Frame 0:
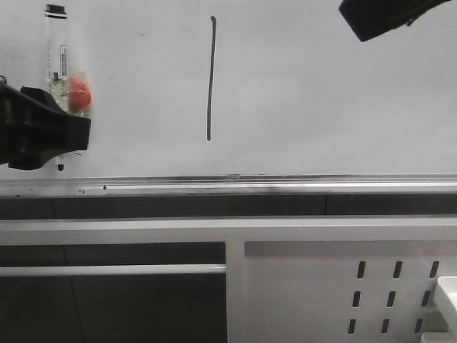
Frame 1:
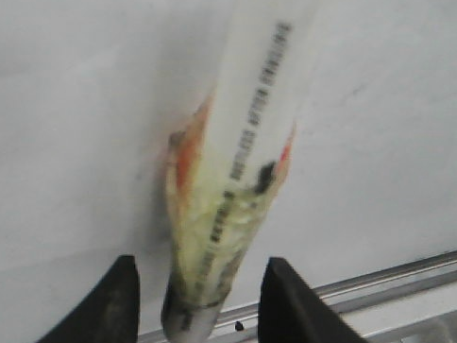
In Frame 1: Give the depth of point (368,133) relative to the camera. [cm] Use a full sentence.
The distance between the lens and point (368,133) is 12.0 centimeters.
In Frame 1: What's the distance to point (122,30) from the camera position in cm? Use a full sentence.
Relative to the camera, point (122,30) sits at a depth of 7.9 centimeters.
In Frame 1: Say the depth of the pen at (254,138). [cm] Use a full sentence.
Seen from the camera, the pen at (254,138) lies at a depth of 7.6 centimeters.
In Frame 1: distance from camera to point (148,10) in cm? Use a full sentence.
By my estimate, point (148,10) is 7.8 centimeters from the camera.
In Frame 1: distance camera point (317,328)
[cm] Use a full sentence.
Relative to the camera, point (317,328) sits at a depth of 8.5 centimeters.
